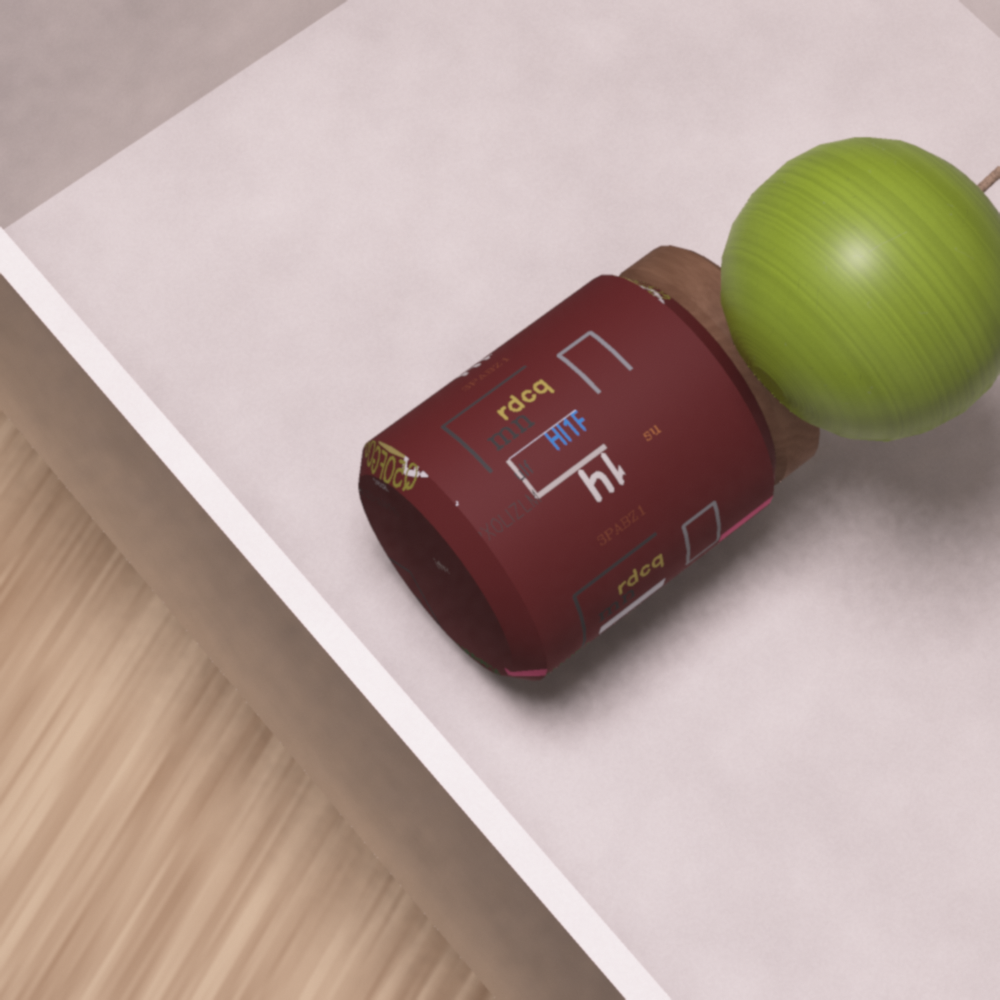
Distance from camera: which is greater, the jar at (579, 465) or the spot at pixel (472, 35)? The spot at pixel (472, 35).
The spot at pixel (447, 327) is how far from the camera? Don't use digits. Seventy-six centimetres.
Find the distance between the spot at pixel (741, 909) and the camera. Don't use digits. Sixty-nine centimetres.
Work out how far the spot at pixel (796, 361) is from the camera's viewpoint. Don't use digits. Sixty-three centimetres.
